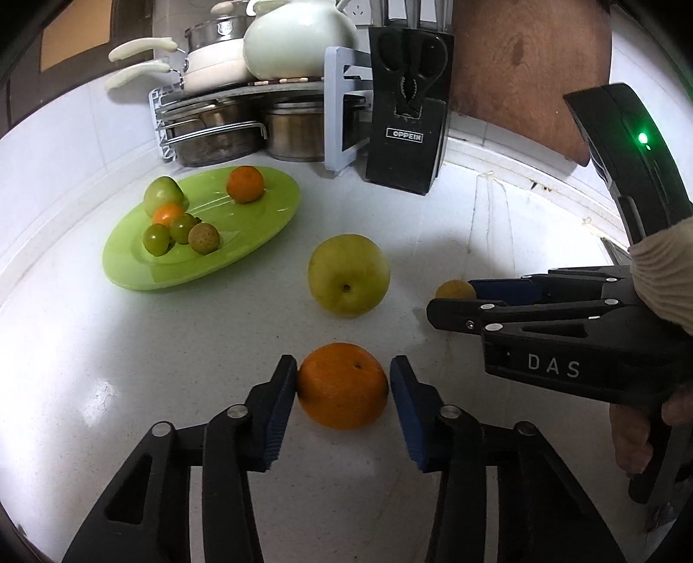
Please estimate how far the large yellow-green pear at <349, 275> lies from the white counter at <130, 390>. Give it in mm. 158 mm or so.
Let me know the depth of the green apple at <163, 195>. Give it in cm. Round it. I'd estimate 22 cm.
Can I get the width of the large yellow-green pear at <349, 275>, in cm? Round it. The large yellow-green pear at <349, 275>: about 5 cm.
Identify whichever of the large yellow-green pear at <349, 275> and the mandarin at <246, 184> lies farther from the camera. The mandarin is farther.
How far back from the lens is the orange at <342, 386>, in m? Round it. I'd say 0.10 m.
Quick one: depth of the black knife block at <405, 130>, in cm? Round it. Depth: 25 cm.
